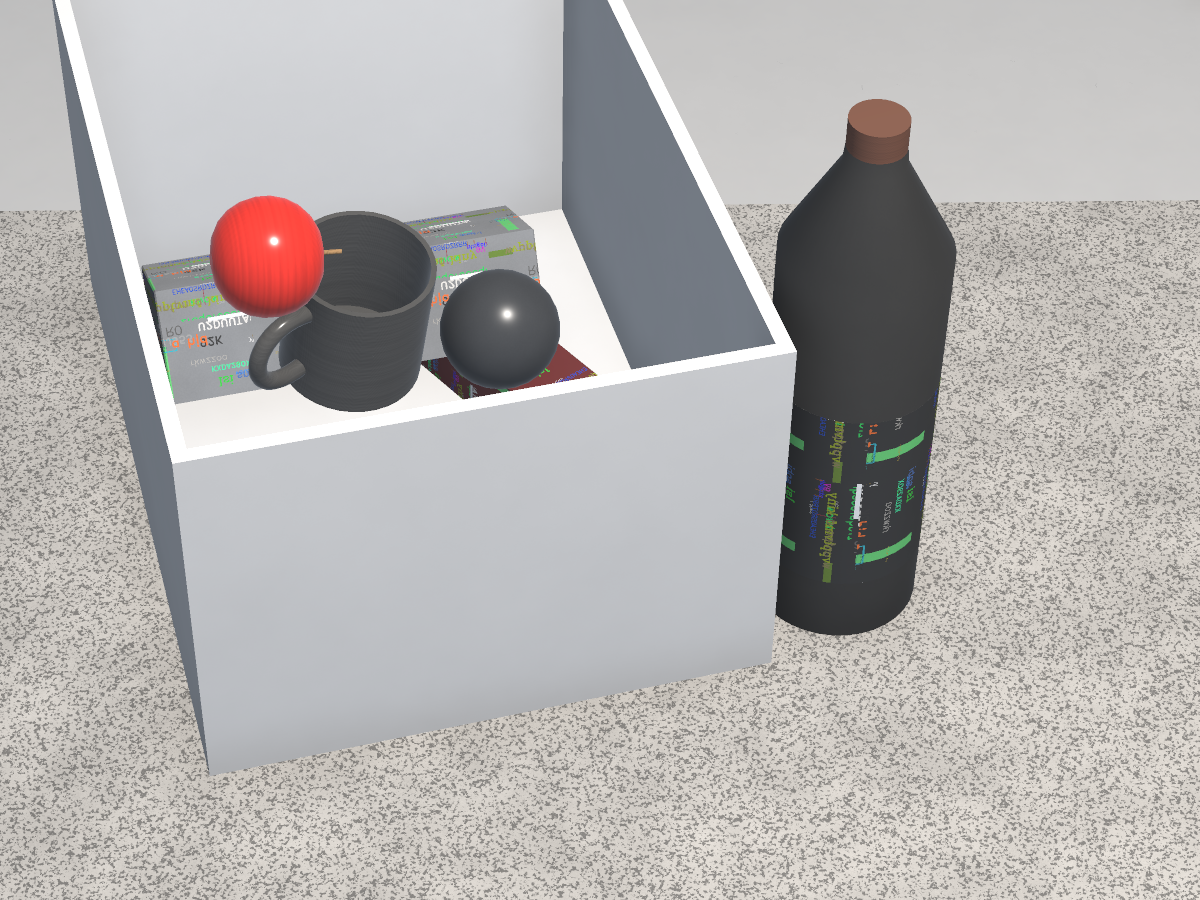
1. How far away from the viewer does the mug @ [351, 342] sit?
1.54 metres.
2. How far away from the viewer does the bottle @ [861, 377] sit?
1.42 metres.
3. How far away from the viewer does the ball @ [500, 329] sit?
1.58 metres.
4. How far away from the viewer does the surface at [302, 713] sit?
1.46 metres.
